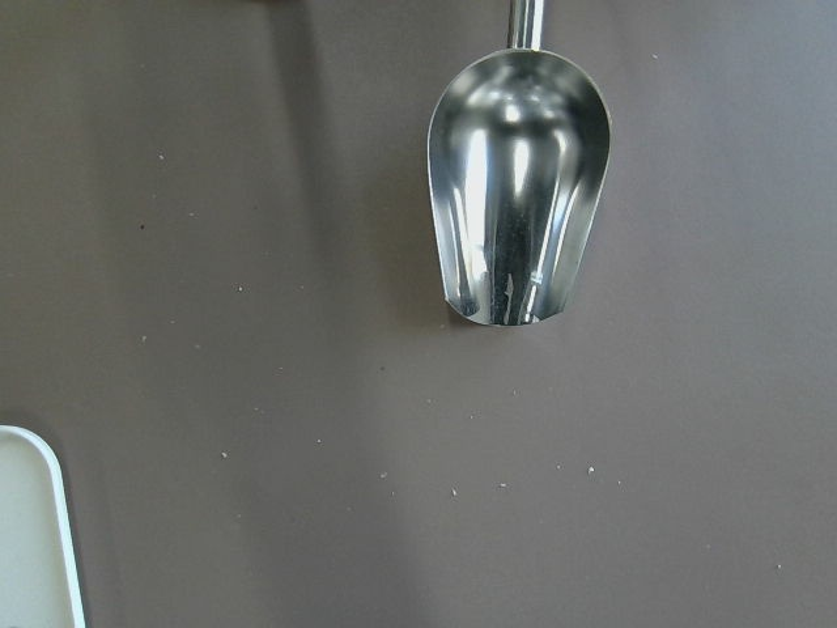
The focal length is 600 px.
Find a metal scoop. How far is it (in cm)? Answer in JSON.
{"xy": [518, 138], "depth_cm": 32.8}
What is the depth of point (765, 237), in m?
0.350
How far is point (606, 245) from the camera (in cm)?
35.4
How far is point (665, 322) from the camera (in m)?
0.351
